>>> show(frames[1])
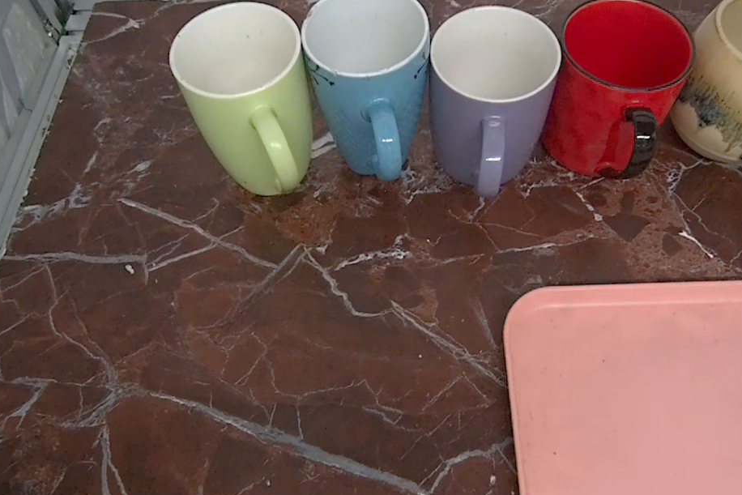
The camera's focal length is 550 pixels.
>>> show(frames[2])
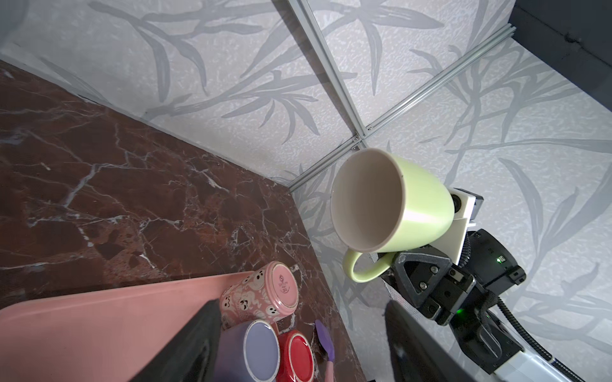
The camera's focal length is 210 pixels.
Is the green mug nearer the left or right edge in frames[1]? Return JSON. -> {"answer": "left"}
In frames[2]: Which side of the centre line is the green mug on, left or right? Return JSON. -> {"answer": "right"}
